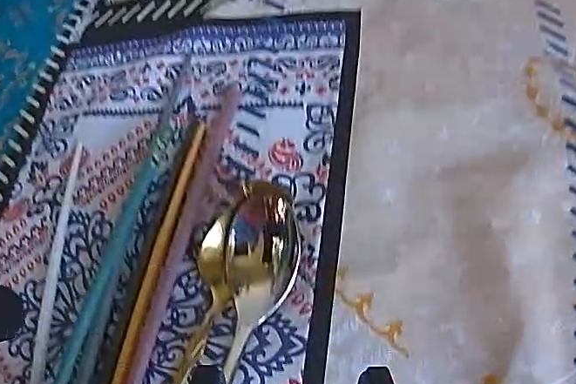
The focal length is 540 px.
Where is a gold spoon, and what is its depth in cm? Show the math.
Pixel: (264, 232)
Opposite edges: (227, 281), (293, 282)
Size in pixels = √((293 - 227)² + (282 - 281)²) = 66 px
Physical size ≈ 2.5 cm
Distance from the camera = focal length × physical size / size in pixels = 540 × 2.5 / 66 = 20.5 cm
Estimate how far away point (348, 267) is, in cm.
20.1
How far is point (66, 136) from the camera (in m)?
0.261
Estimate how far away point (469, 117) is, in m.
0.218
